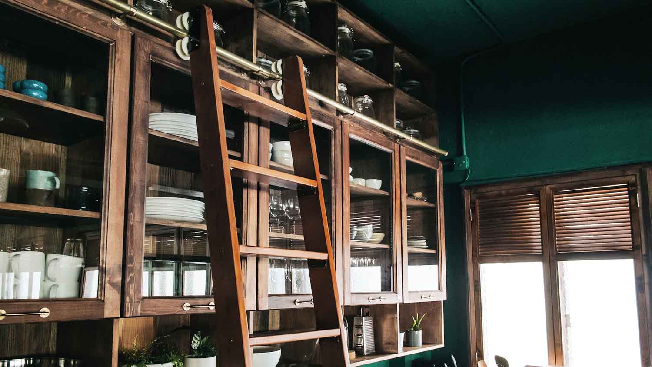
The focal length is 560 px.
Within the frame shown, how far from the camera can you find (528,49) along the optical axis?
3.43m

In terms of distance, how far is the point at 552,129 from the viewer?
326 centimetres

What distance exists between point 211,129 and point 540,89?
2389mm

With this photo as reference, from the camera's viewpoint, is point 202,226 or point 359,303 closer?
point 202,226

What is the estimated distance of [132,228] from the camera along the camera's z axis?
1.63 meters

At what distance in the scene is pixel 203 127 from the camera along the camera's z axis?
1.63 m

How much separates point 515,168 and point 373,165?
40.3 inches

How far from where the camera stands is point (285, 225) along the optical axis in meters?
2.14

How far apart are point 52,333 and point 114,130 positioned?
654 millimetres

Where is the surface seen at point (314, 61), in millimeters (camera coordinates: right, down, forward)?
(-56, -594, 2748)

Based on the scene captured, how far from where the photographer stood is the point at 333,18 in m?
2.72

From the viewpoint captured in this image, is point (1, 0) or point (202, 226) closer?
point (1, 0)

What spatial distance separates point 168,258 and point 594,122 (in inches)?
97.1

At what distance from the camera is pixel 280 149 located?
2.15m

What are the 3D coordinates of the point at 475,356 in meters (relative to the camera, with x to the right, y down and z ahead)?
(0.90, 1.04, 3.40)

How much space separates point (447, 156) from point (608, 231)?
1.05m

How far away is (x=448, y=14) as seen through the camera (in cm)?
311

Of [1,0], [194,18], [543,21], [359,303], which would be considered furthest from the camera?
[543,21]

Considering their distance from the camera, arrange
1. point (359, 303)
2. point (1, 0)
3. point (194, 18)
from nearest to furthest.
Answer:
point (1, 0), point (194, 18), point (359, 303)

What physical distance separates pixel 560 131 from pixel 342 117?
1.41 m

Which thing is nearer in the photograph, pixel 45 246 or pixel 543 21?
pixel 45 246

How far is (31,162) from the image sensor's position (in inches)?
58.2

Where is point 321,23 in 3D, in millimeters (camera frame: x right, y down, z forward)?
(-22, -786, 2766)
